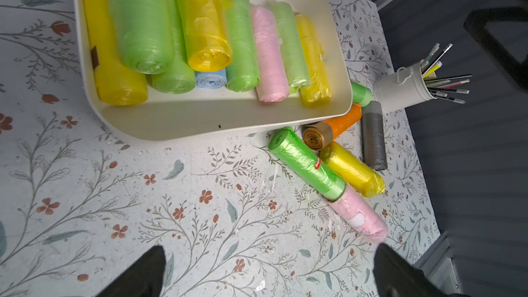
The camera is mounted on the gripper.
Is the green roll at pixel (288, 147) too wide for the jaws at an opening of 0.08 m?
Answer: No
In comparison to the yellow roll at pixel (120, 83), how is the green roll at pixel (288, 147) placed relative to the camera: closer or farther?
Answer: farther
To get to the grey roll at pixel (373, 137) in this view, which way must the green roll at pixel (288, 147) slide, left or right?
Answer: right
i want the grey roll at pixel (373, 137) where the storage box at pixel (197, 113) is. how far left/right, up/down and forward/back in camera terms? Use metres.
Answer: 0.326 left; 0.033 up; 0.178 back
Is the yellow roll at pixel (120, 83) to the left or right of the green roll at pixel (288, 147) in the image?
Answer: left
Compared to the yellow roll at pixel (120, 83), which way vertically is the grey roll at pixel (373, 137) in the image, down or up?
Answer: down
